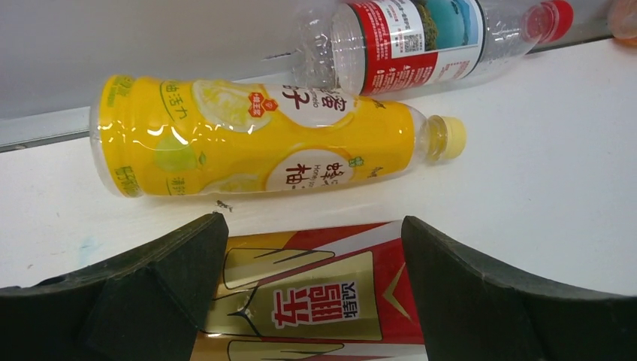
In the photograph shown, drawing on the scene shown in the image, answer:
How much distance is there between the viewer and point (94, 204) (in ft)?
0.68

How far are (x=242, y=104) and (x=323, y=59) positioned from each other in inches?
2.72

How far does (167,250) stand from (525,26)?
12.37 inches

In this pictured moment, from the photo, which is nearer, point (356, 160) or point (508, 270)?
point (508, 270)

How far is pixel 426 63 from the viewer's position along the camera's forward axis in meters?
0.22

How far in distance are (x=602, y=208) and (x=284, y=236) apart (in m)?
0.26

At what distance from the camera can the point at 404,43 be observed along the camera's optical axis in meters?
0.21

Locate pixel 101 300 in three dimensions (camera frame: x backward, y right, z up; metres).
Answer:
(-0.067, -0.046, -0.024)

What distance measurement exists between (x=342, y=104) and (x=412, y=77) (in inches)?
2.80

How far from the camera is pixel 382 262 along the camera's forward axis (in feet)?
0.49

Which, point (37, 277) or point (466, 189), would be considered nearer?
point (37, 277)

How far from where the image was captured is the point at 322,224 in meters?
0.22

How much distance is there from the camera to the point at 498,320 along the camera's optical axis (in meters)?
0.06

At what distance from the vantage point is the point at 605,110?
11.39 inches

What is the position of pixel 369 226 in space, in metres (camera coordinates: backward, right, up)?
(-0.160, 0.023, -0.021)

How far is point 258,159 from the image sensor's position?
0.17m

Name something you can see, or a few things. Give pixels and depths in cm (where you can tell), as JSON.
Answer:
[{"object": "red-labelled clear bottle", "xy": [421, 41]}, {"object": "red-and-gold bottle", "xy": [315, 301], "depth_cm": 14.2}, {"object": "yellow bottle", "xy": [255, 135], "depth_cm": 16.8}]

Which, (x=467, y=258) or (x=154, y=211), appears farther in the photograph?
(x=154, y=211)
